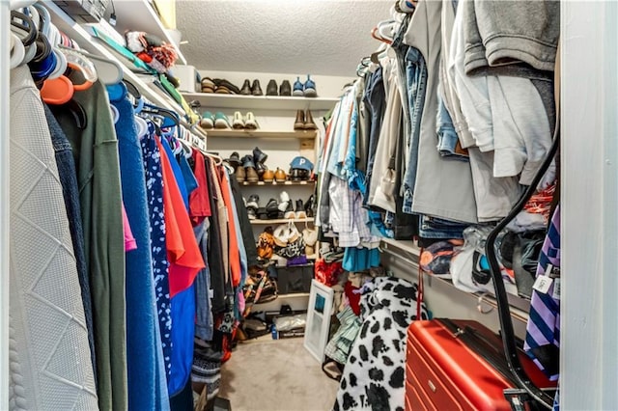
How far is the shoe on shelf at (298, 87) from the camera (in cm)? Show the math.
Edges: (298, 76), (297, 96)
Real size ~ 17.4 cm
Size in the image = sqrt((298 - 297)**2 + (96 - 76)**2) = 20 px
Focal length ~ 280 px
Distance from the camera = focal length * real size / size in the image = 280 * 17.4 / 20 = 243.6 cm
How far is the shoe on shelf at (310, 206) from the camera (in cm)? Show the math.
Edges: (310, 194), (310, 217)
Real size ~ 20.9 cm
Size in the image = 217 - 194 = 23 px
Distance from the camera = focal length * real size / size in the image = 280 * 20.9 / 23 = 254.4 cm
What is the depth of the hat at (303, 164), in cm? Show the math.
Edges: (289, 163), (313, 166)
Real size ~ 21.7 cm
Size in the image = sqrt((313 - 289)**2 + (166 - 163)**2) = 24 px
Distance from the camera = focal length * real size / size in the image = 280 * 21.7 / 24 = 253.2 cm
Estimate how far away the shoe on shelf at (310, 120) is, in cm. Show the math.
Edges: (307, 109), (314, 129)
Real size ~ 19.4 cm
Size in the image = sqrt((314 - 307)**2 + (129 - 109)**2) = 21 px
Distance from the camera = focal length * real size / size in the image = 280 * 19.4 / 21 = 258.7 cm
